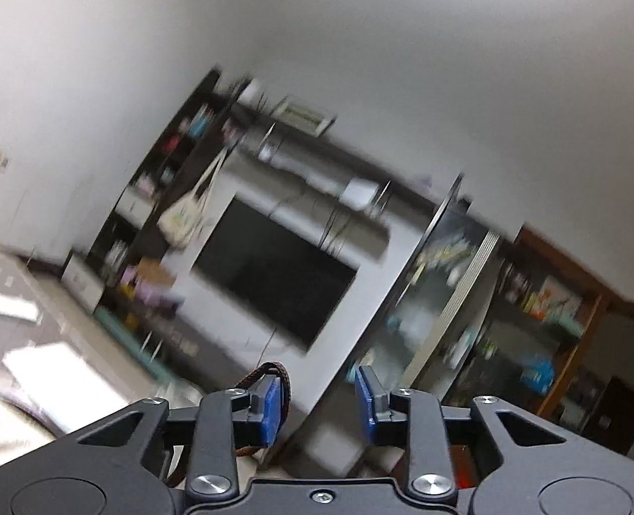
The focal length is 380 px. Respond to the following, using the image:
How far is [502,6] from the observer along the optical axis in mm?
1566

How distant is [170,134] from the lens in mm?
2582

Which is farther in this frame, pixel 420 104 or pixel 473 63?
pixel 420 104

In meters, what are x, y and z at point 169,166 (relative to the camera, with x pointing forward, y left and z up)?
(2.534, 1.059, 0.671)

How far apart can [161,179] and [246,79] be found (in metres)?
0.94

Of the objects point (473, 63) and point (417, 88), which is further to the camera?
point (417, 88)

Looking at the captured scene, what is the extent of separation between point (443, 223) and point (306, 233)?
3.002ft

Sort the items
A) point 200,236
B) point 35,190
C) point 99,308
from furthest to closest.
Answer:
point 200,236 → point 99,308 → point 35,190

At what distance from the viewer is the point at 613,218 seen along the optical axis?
2091 mm

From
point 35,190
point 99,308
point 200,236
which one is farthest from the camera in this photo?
point 200,236

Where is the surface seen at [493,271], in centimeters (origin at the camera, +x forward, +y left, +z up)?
(217.1, -109.2, -7.2)

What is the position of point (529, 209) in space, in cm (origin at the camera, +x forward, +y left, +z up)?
(222.7, -141.0, 33.8)

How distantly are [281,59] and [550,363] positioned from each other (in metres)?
3.00

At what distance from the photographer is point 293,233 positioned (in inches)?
99.12

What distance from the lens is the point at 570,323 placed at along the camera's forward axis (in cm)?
208.6

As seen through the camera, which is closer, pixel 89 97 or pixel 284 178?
pixel 89 97

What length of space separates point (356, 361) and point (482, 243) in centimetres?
95.7

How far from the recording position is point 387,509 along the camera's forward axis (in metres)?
0.05

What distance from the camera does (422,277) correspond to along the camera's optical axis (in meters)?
2.05

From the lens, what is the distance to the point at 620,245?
2061 mm

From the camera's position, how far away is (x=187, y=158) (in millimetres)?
2471

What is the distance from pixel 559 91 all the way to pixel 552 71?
0.481 ft

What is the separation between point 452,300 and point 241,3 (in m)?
2.56
